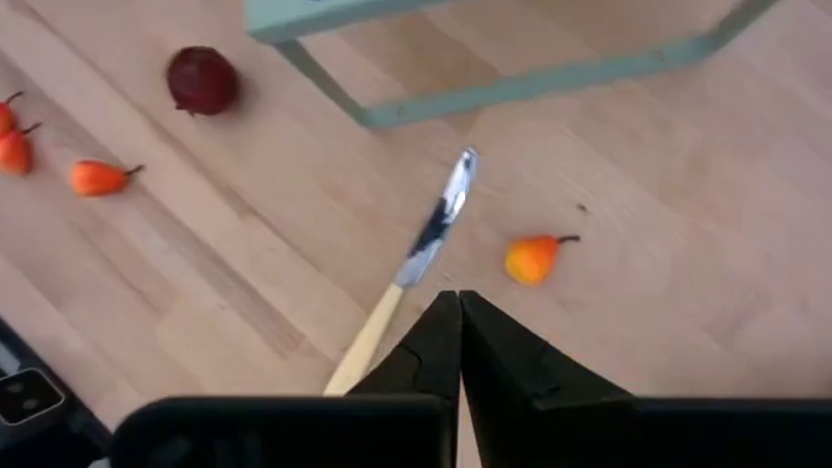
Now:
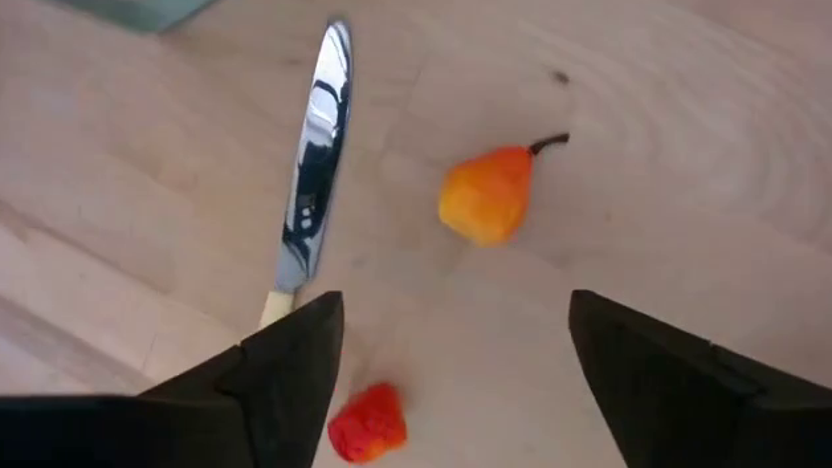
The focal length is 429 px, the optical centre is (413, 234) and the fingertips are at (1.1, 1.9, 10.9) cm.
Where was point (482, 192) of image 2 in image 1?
[533, 257]
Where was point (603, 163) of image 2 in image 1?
[595, 257]
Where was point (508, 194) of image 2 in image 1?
[545, 261]
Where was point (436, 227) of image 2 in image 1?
[498, 269]
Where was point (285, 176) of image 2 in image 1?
[419, 219]
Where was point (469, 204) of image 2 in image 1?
[524, 261]
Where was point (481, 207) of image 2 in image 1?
[530, 264]
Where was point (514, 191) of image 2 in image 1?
[548, 260]
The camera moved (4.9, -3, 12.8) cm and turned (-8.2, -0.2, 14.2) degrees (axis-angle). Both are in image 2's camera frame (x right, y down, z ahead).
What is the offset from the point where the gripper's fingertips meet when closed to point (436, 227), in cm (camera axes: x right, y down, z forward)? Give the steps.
Same point in image 1: (498, 269)
Lens distortion: small
Corrected for the turn = (498, 269) rotated by (8.2, 0.2, -14.2) degrees = (498, 186)
Disparity in x = 498 − 436 = 62 px
Pixels from centre = 498 − 413 = 85 px
Depth = (focal length × move right − pixels from centre × move ahead) ÷ disparity = (429 × 4.9 − 85 × 12.8) ÷ 62 = (2102.1 − 1088) ÷ 62 = 1014.1 ÷ 62 = 16.4 cm
Right of the camera = (x − centre x) × depth ÷ focal length = (436 − 413) × 16.4 ÷ 429 = 0.9 cm
Down from the camera = (y − centre y) × depth ÷ focal length = (227 − 234) × 16.4 ÷ 429 = -0.3 cm
From the fingertips = (right, down, depth) − fingertips = (0.9, -0.3, 16.4) − (1.1, 1.9, 10.9) = (-0.2, -2.2, 5.5) cm
Between the fingers? no
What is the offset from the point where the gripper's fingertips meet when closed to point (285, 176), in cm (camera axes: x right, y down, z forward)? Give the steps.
Same point in image 1: (419, 219)
Lens distortion: small
Corrected for the turn = (419, 219) rotated by (8.2, 0.2, -14.2) degrees = (409, 156)
Disparity in x = 409 − 285 = 124 px
Pixels from centre = 409 − 413 = -4 px
Depth = (focal length × move right − pixels from centre × move ahead) ÷ disparity = (429 × 4.9 − (-4) × 12.8) ÷ 124 = (2102.1 − (-51.2)) ÷ 124 = 2153.3 ÷ 124 = 17.4 cm
Right of the camera = (x − centre x) × depth ÷ focal length = (285 − 413) × 17.4 ÷ 429 = -5.2 cm
Down from the camera = (y − centre y) × depth ÷ focal length = (176 − 234) × 17.4 ÷ 429 = -2.4 cm
From the fingertips = (right, down, depth) − fingertips = (-5.2, -2.4, 17.4) − (1.1, 1.9, 10.9) = (-6.3, -4.3, 6.5) cm
Between the fingers? no
